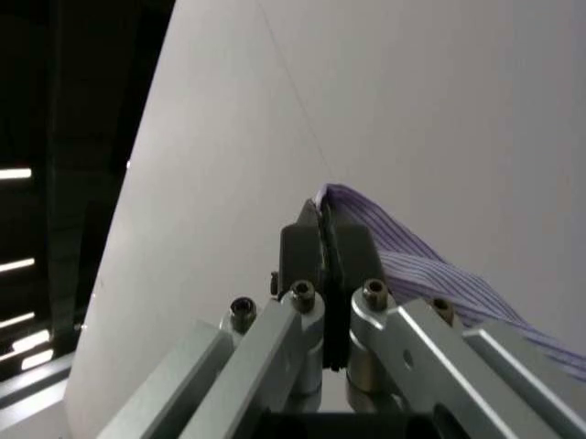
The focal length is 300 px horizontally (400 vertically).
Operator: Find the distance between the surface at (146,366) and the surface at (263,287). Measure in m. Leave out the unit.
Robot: 1.19
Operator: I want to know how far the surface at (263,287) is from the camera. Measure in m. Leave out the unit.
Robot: 0.87
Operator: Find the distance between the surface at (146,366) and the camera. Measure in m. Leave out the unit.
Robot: 1.68
